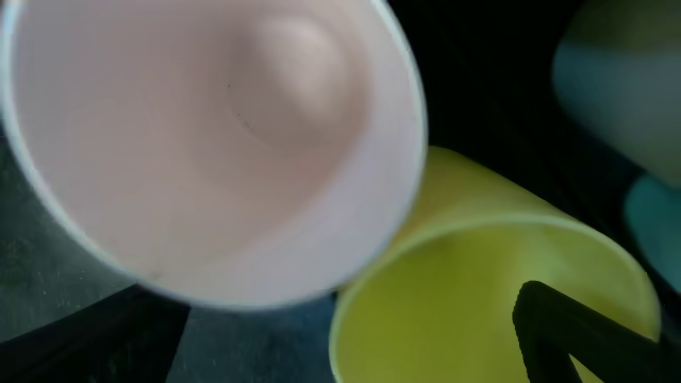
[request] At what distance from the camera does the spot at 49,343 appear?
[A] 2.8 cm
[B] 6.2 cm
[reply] [B]
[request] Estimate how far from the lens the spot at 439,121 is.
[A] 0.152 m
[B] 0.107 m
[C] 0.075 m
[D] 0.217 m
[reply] [A]
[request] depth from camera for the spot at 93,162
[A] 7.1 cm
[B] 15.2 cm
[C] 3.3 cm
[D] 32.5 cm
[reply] [A]
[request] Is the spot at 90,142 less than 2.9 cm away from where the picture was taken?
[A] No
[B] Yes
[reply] [A]
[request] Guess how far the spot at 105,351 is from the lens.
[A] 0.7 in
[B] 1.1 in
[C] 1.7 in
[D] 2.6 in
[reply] [D]
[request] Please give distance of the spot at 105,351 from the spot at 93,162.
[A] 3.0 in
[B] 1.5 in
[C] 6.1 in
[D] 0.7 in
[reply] [B]
